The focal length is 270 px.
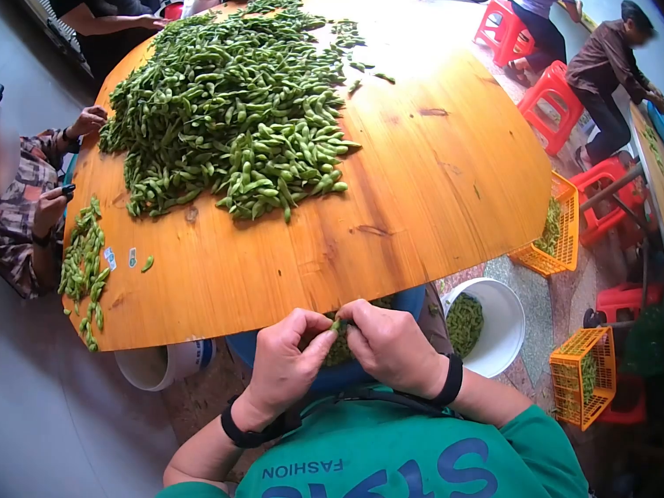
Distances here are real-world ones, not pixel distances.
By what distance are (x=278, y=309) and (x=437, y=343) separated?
0.37 meters

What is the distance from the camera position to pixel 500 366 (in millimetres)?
715

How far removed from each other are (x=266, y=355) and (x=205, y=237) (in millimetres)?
216

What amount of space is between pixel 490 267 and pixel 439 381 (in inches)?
42.33

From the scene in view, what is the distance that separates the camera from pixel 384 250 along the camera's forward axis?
34.8 cm

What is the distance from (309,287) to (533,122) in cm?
174.9

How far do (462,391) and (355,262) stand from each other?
0.21 m

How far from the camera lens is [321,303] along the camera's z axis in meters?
0.34

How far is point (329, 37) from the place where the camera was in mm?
467

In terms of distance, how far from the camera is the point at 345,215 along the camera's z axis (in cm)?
36.5

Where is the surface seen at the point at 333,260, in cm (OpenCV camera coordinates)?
(0.2, 1.5, 35.0)

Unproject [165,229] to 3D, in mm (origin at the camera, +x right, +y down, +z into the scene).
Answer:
(-270, -30, 380)

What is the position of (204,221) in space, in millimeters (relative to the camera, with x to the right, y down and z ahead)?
(-194, -41, 378)

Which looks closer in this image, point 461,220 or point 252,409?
point 252,409

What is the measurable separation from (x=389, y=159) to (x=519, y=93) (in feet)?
6.60

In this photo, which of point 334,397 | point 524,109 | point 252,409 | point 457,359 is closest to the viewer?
point 252,409

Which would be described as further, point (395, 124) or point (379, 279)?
point (395, 124)

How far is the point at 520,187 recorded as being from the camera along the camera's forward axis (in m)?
0.36

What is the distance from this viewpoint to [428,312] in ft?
1.81

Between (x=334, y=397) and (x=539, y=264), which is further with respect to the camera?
(x=539, y=264)

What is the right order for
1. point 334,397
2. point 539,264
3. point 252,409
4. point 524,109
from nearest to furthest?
1. point 252,409
2. point 334,397
3. point 539,264
4. point 524,109

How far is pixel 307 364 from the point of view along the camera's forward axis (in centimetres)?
25.6

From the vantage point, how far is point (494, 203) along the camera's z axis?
13.84 inches
